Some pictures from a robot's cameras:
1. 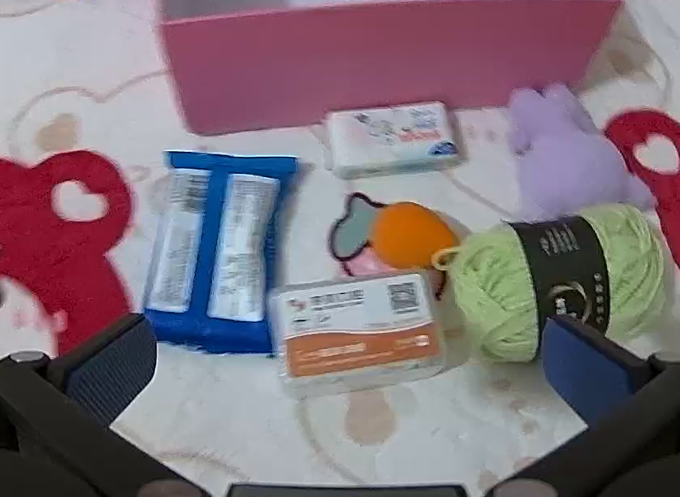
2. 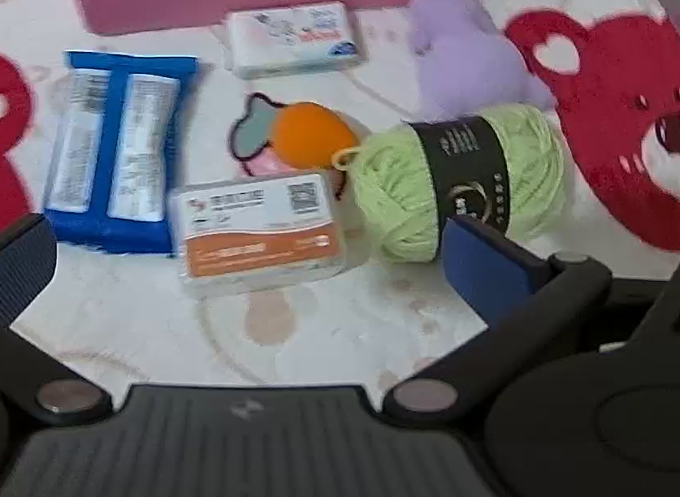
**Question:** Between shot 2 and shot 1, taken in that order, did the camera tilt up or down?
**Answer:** up

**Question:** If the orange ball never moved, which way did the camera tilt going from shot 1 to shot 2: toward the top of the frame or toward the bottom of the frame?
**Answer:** toward the bottom of the frame

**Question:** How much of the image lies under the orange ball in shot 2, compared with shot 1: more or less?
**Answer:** more

